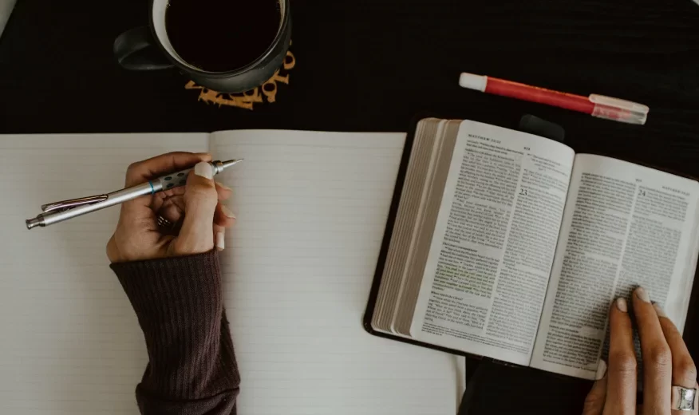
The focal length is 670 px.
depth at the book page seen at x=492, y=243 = 46.6 centimetres
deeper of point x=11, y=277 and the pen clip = point x=11, y=277
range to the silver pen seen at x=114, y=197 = 43.3 centimetres
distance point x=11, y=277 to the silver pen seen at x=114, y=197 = 12.4 centimetres
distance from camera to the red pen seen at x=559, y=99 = 48.4 centimetres
